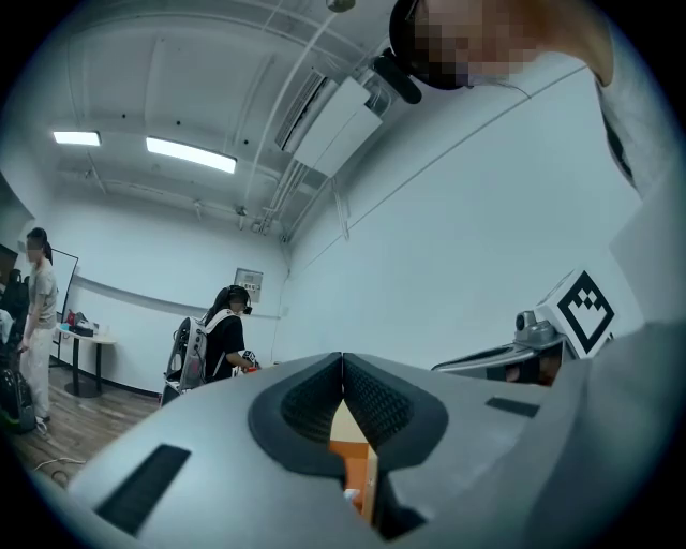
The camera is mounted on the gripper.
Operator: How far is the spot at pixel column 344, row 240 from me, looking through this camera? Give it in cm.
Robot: 165.3
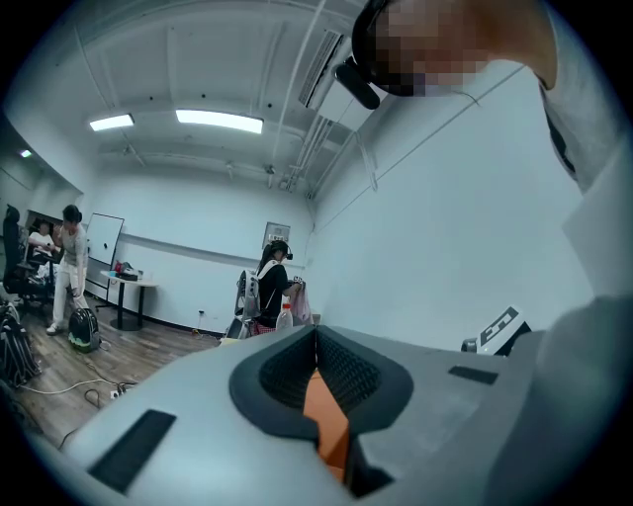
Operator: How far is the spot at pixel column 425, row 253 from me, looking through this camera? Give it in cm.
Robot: 80.2
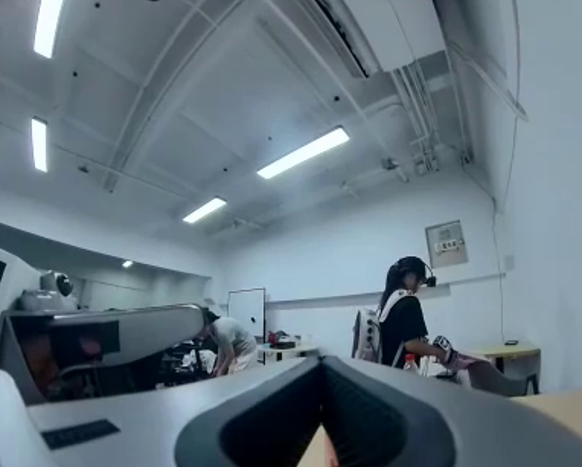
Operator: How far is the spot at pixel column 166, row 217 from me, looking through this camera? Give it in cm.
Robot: 527.0
